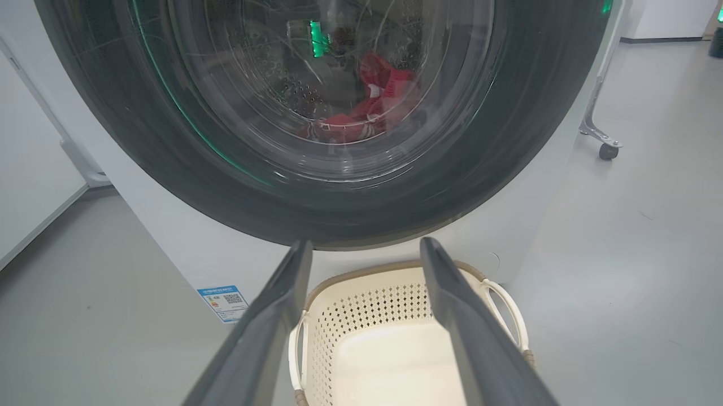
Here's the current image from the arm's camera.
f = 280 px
From where the picture was taken, the basket at (x=362, y=305) is about 443 millimeters away.
Measured from the camera, the washing machine at (x=186, y=254) is 379 millimeters away.
The estimated distance from the caster at (x=609, y=152) to the basket at (x=362, y=305) is 940 millimeters.
Between the surface at (x=549, y=251) and the caster at (x=609, y=152), the one more in the foreground is the surface at (x=549, y=251).
In camera coordinates, the surface at (x=421, y=76) has a depth of 321 millimeters.
